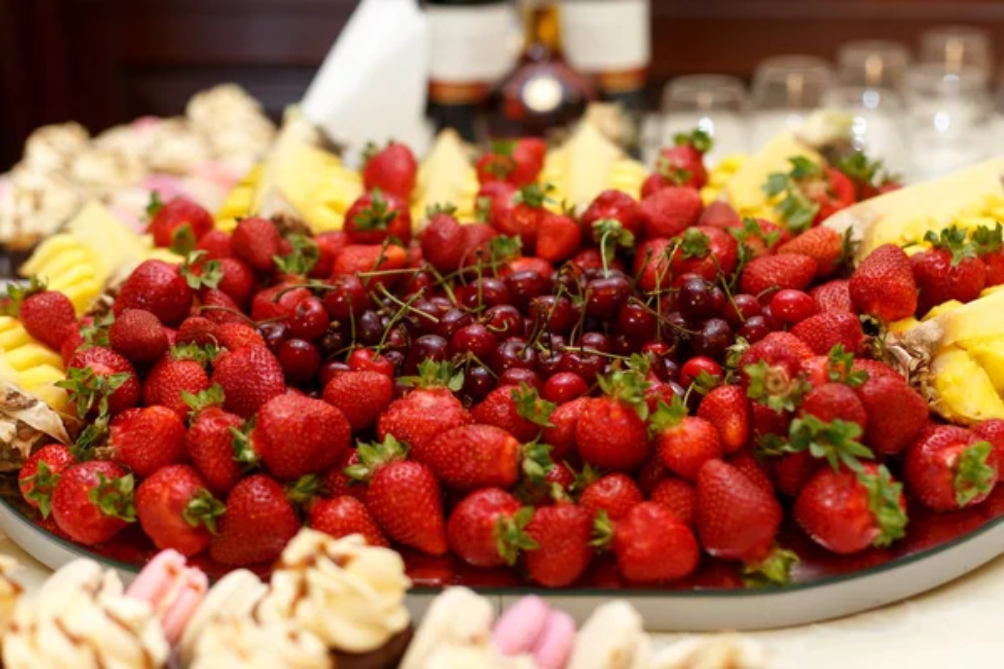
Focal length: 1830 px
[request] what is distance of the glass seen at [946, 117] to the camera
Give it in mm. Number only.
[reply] 1322
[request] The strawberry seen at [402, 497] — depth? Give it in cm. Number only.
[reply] 73.3
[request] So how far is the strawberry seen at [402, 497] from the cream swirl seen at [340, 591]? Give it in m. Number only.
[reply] 0.075
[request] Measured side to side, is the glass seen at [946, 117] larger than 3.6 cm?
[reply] Yes.
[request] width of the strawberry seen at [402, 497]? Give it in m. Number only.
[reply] 0.029
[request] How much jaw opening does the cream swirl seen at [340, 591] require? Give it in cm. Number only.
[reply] 5.1
